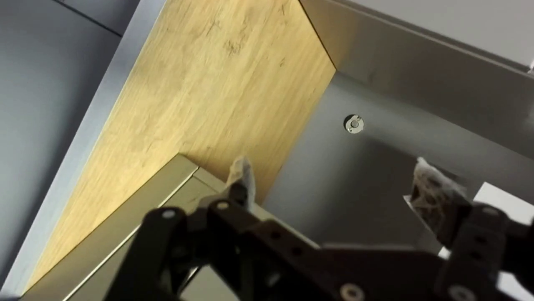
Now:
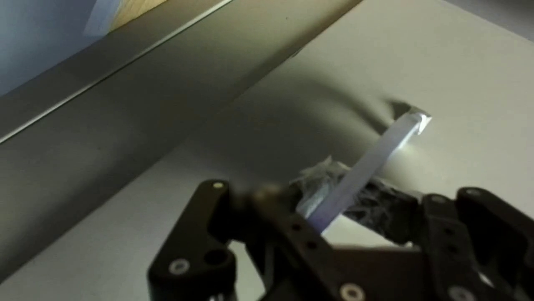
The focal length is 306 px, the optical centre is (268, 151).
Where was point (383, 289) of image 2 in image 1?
on the gripper
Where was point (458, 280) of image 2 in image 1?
on the gripper
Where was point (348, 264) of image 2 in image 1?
on the gripper
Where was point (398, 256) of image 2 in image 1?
on the gripper
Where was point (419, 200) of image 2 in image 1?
on the gripper
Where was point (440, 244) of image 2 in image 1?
on the gripper
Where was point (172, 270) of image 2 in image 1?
on the gripper
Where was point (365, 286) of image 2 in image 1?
on the gripper
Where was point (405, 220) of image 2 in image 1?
on the gripper
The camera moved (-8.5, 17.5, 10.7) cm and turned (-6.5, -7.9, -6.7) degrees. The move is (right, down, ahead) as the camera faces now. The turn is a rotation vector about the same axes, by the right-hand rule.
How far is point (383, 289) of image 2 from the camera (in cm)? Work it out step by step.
In image 1: it moves with the camera, so can't triangulate
Estimated depth ~ 7.9 cm
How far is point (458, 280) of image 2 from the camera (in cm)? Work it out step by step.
In image 1: it moves with the camera, so can't triangulate
Estimated depth ~ 7.2 cm
